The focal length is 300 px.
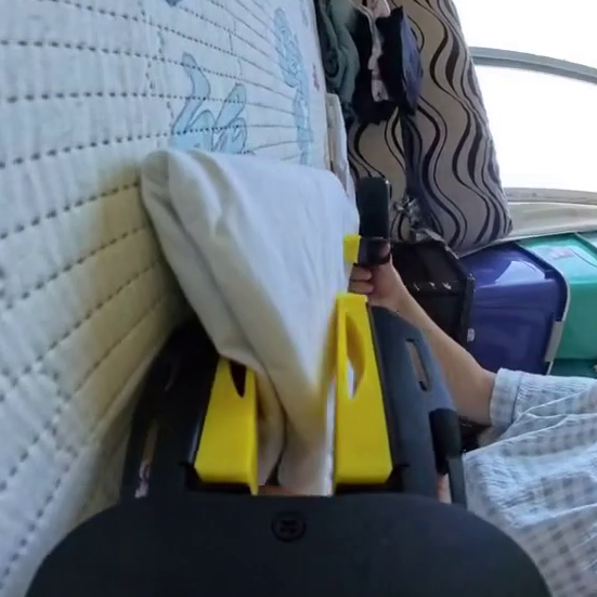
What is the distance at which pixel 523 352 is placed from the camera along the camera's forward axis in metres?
1.028

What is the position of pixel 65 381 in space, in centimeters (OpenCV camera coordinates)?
(-6.5, 2.4, 6.8)

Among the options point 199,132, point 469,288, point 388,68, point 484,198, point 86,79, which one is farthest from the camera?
point 484,198

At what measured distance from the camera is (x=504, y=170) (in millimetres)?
1561

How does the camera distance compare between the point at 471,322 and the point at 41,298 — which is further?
the point at 471,322

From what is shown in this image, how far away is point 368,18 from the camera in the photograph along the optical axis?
0.682 m

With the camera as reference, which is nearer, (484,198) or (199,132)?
(199,132)

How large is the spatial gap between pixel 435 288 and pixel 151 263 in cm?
101.6

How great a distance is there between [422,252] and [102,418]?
1313 millimetres

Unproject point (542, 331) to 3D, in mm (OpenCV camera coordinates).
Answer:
(972, 137, 982)

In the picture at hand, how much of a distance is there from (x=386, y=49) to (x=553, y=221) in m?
1.299

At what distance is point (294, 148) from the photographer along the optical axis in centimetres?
31.7

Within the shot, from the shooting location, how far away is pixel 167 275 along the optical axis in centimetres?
11.6

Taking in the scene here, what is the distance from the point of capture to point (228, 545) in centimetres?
4.4

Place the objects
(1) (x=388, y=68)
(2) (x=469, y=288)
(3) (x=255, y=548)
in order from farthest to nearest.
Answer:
(2) (x=469, y=288)
(1) (x=388, y=68)
(3) (x=255, y=548)

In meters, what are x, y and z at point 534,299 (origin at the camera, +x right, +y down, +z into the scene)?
(0.906, 0.011, 0.961)

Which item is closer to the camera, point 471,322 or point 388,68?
point 388,68

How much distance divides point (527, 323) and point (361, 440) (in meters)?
1.276

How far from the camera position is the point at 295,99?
1.050ft

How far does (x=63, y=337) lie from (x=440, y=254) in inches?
51.59

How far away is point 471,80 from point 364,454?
152.8 cm

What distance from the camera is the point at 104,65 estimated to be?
70mm

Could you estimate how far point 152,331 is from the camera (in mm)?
107
